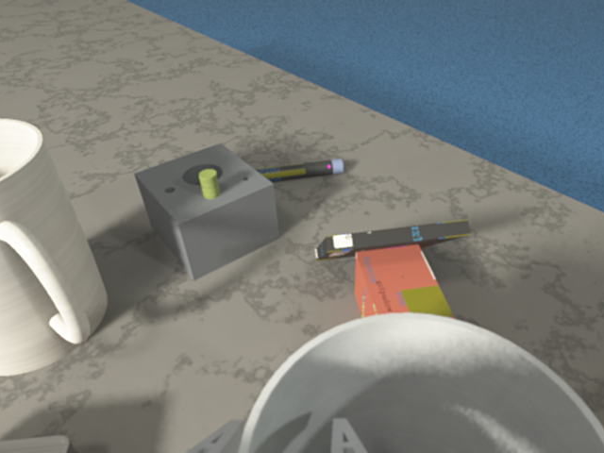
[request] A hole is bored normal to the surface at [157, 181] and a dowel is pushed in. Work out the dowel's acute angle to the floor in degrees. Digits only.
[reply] 90
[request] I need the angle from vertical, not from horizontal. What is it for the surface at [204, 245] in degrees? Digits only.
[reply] 0
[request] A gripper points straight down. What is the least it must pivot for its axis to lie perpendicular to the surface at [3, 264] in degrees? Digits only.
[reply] 89
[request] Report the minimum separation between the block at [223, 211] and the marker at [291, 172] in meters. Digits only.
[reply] 0.012
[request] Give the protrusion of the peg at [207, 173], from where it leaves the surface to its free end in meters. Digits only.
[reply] 0.017
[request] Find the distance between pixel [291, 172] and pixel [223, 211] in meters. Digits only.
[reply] 0.120
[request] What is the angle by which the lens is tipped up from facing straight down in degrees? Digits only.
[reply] 51
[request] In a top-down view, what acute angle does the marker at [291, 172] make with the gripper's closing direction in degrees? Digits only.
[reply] 13
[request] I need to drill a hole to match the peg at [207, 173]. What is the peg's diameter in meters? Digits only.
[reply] 0.012
